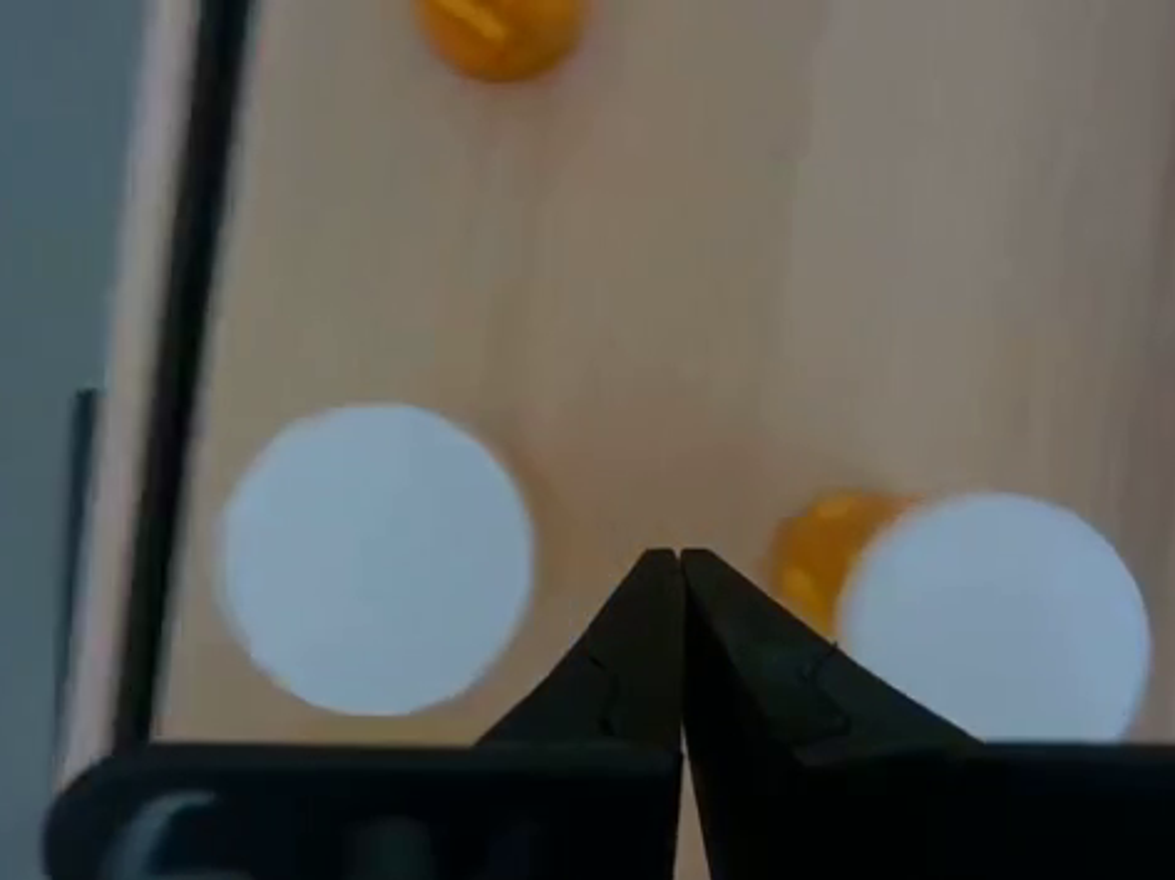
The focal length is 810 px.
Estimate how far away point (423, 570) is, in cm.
11.1
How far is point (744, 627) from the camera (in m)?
0.081
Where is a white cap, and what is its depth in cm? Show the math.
Pixel: (992, 605)
Endpoints: (879, 537), (1141, 694)
Size in the image = √((1141 − 879)² + (694 − 537)²) = 305 px
True size ≈ 4.4 cm
Depth = focal length × true size / size in the image = 810 × 4.4 / 305 = 11.7 cm
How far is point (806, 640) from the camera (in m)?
0.077
